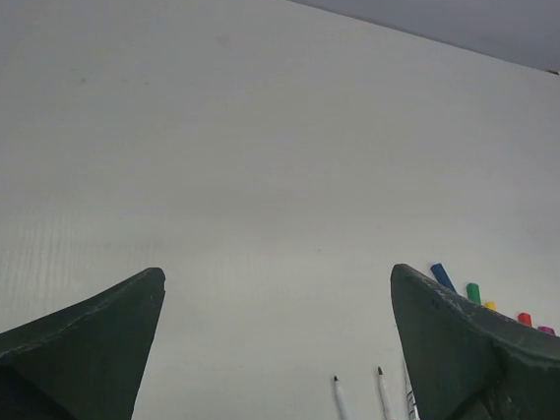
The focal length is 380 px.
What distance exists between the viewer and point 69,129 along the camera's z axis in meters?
0.350

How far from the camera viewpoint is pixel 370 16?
630mm

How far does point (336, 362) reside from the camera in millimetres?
333

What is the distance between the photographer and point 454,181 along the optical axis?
0.496 metres

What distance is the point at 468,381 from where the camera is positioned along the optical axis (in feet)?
0.270

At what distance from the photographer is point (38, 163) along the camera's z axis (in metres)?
0.326

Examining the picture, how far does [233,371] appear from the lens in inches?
11.91

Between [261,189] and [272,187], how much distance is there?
1.3cm

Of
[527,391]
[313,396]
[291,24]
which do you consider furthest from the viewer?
[291,24]

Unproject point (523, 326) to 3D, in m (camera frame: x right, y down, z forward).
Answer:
(0.059, 0.028, 0.089)

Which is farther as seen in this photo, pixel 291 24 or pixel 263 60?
pixel 291 24

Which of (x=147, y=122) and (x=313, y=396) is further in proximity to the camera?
(x=147, y=122)

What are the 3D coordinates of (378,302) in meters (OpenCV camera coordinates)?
(0.097, 0.091, 0.375)

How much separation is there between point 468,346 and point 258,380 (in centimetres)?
25.4

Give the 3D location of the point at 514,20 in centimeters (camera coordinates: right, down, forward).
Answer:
(42.5, -34.5, 66.7)

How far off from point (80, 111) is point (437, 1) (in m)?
0.578

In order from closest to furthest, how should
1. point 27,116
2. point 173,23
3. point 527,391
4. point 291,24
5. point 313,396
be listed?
point 527,391, point 313,396, point 27,116, point 173,23, point 291,24

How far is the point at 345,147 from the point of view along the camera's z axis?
458 millimetres

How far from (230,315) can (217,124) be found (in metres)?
0.200

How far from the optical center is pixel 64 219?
313 mm

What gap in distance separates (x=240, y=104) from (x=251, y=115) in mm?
18

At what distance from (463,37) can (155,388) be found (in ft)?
2.450

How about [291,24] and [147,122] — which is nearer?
[147,122]
